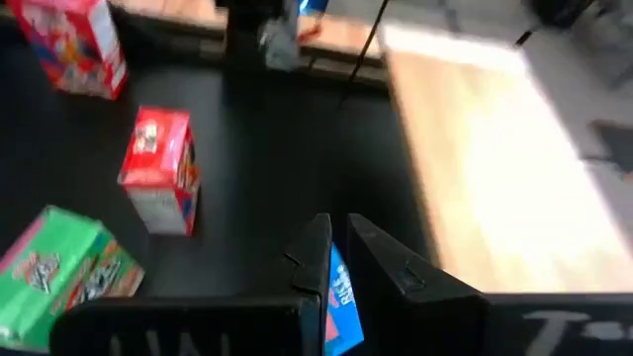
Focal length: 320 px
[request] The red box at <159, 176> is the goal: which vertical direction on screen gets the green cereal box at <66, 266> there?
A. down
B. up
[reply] B.
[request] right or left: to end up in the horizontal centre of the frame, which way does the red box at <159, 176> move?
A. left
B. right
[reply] B.
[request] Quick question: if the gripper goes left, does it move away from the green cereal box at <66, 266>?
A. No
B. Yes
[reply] A.
